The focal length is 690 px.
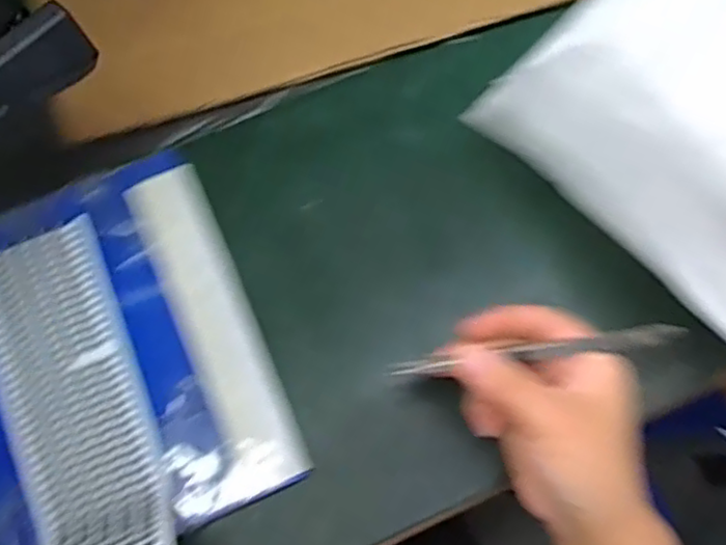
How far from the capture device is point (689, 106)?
0.416 m

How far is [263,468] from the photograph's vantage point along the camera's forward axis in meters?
0.373

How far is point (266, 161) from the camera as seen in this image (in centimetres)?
42.7

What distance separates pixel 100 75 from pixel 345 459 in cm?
30.6

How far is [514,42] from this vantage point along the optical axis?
443 mm

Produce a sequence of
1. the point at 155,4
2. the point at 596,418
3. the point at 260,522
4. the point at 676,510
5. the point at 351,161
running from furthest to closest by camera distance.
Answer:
the point at 676,510
the point at 155,4
the point at 351,161
the point at 260,522
the point at 596,418

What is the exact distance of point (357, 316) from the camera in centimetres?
39.7

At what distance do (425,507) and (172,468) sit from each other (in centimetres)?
13.8

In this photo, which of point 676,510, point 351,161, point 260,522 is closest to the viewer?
point 260,522

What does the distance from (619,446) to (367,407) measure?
0.135 meters

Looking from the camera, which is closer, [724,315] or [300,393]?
[724,315]

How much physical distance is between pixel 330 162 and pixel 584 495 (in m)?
0.235

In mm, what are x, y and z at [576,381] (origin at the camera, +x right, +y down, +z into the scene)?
(100, 51, 319)

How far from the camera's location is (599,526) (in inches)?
12.23

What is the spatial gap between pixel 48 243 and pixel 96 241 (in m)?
0.029

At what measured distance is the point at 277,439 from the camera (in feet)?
1.239

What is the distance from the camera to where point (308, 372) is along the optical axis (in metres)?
0.388

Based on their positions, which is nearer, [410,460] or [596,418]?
[596,418]

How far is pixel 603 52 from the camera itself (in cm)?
42.3

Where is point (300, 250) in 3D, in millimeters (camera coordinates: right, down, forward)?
(-37, -13, 406)

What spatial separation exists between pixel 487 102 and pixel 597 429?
0.205 metres

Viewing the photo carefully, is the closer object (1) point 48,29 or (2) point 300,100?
(1) point 48,29

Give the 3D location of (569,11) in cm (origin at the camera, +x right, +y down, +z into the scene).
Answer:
(13.1, -16.5, 43.9)
